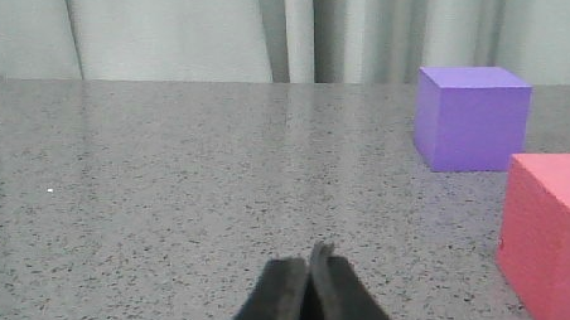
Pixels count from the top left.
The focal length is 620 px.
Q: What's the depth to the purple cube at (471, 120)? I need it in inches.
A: ~16.1 inches.
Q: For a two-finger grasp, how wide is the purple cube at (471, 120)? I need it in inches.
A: ~3.1 inches.
